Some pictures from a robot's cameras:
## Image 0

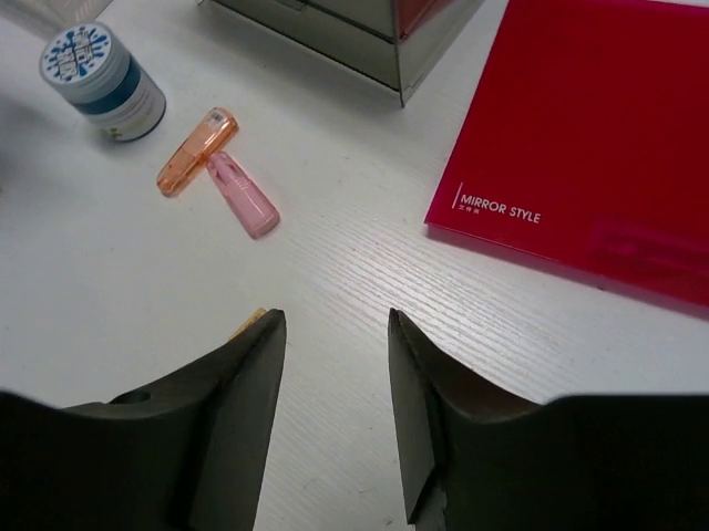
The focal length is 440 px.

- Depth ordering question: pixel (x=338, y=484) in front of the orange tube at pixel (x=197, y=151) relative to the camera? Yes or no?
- Yes
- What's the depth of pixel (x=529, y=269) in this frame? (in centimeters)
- 29 cm
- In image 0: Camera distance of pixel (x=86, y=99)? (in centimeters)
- 33 cm
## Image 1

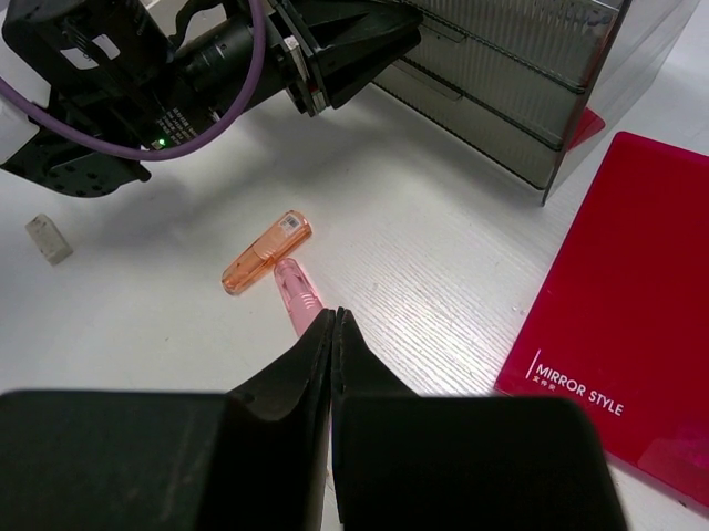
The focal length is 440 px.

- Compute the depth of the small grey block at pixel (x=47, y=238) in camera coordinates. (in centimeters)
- 40 cm
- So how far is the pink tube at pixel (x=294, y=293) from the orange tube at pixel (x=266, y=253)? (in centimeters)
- 4 cm
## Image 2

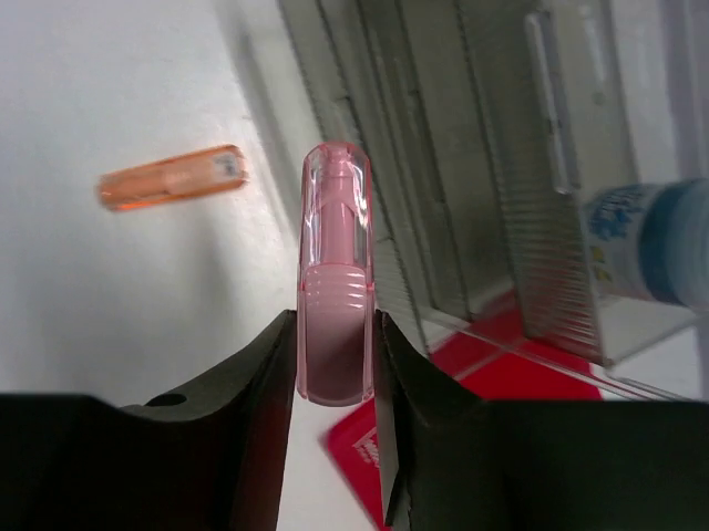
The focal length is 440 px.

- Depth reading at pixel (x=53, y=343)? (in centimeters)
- 25 cm
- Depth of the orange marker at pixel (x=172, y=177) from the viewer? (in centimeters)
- 26 cm
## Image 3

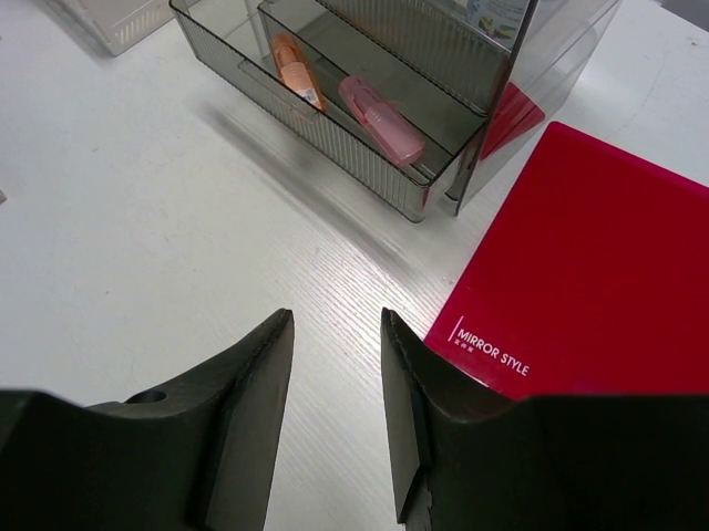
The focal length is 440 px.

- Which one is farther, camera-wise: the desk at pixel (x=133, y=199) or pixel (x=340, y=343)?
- The desk at pixel (x=133, y=199)
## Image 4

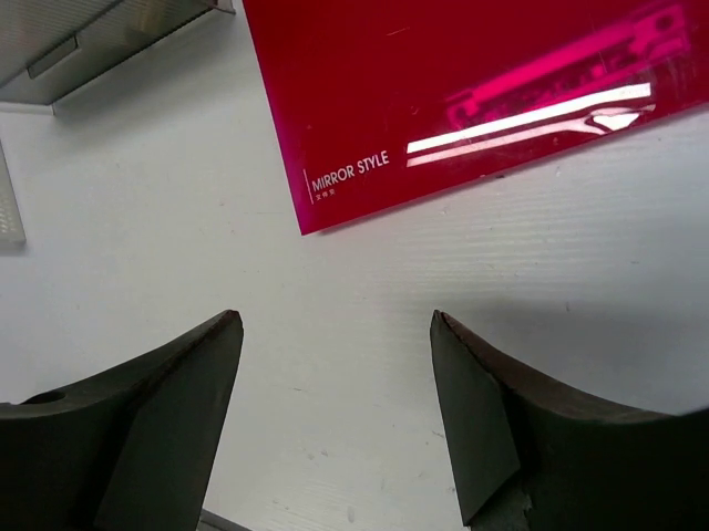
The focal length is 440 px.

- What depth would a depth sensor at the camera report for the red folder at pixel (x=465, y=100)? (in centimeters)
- 21 cm
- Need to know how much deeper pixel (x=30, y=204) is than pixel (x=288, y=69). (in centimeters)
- 22 cm
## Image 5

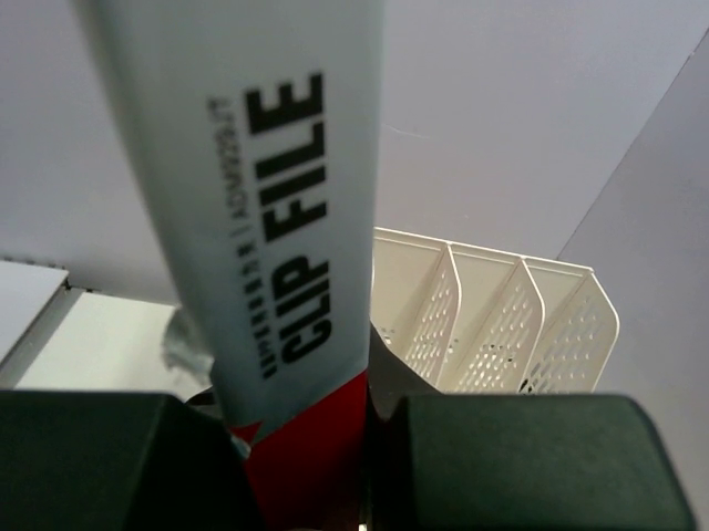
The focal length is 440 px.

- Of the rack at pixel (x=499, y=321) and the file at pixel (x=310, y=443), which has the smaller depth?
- The file
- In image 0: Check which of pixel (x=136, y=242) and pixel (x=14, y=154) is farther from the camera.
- Pixel (x=14, y=154)
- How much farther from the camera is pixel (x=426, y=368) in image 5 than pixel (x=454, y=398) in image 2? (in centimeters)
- 37 cm
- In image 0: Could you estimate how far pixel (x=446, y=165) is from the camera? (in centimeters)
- 32 cm
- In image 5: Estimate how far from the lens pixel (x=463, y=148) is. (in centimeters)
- 56 cm
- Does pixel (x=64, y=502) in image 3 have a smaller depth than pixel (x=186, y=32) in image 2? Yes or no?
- Yes
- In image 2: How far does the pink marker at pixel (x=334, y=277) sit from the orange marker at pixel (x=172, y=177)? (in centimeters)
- 17 cm
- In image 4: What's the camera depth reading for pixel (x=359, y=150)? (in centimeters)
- 25 cm
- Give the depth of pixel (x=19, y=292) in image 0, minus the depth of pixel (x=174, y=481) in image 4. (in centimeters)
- 26 cm
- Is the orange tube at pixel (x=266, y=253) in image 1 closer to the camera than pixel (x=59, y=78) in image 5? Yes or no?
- Yes
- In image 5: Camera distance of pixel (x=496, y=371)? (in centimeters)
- 47 cm
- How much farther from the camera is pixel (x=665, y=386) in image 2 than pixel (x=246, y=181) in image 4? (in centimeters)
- 15 cm
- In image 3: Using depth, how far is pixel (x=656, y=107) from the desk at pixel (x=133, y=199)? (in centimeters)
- 47 cm
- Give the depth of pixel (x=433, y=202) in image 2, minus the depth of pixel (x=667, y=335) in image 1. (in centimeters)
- 6 cm
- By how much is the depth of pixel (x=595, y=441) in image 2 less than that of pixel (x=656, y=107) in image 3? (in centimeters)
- 35 cm
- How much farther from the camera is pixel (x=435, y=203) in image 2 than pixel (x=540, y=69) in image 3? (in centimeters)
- 8 cm
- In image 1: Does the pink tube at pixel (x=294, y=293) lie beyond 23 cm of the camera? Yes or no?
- Yes
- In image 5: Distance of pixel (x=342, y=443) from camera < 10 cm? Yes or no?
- Yes
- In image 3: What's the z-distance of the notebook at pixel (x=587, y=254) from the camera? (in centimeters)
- 33 cm
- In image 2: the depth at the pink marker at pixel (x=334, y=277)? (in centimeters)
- 14 cm
